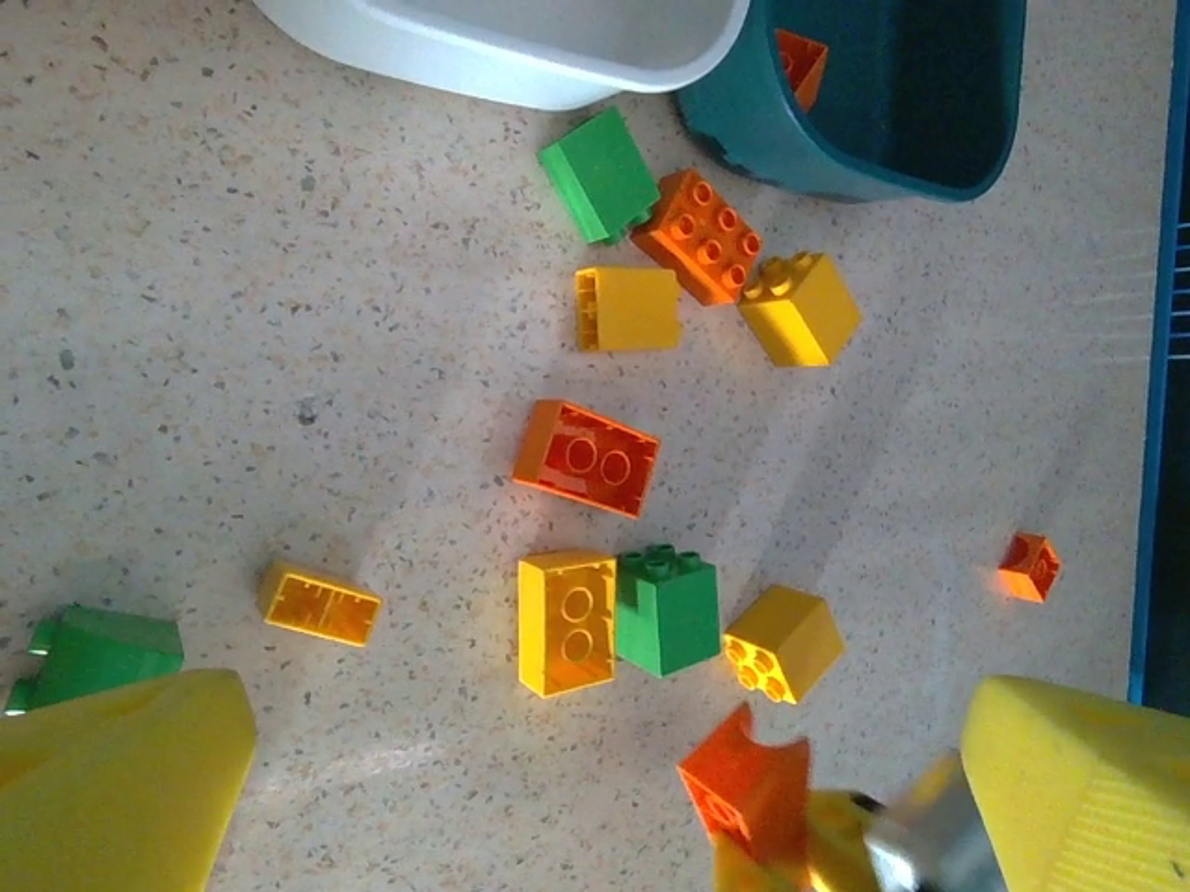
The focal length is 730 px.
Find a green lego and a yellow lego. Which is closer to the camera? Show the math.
Green lego: pixel (601, 177), depth ~ 26.7 cm
Yellow lego: pixel (800, 311), depth ~ 30.5 cm
Compare the depths: 26.7 < 30.5
Closer to the camera: green lego
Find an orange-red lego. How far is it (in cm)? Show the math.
Location: (696, 236)
Endpoints: (672, 270), (729, 206)
Span in the image = sqrt((729 - 672)**2 + (270 - 206)**2) = 86 px
True span ~ 3.4 cm
Depth = focal length * true span / span in the image = 730 * 3.4 / 86 = 28.9 cm
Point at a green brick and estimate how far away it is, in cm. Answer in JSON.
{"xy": [97, 651], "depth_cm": 18.3}
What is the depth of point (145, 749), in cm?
7.4
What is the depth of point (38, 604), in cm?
19.6
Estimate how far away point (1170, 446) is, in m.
0.612
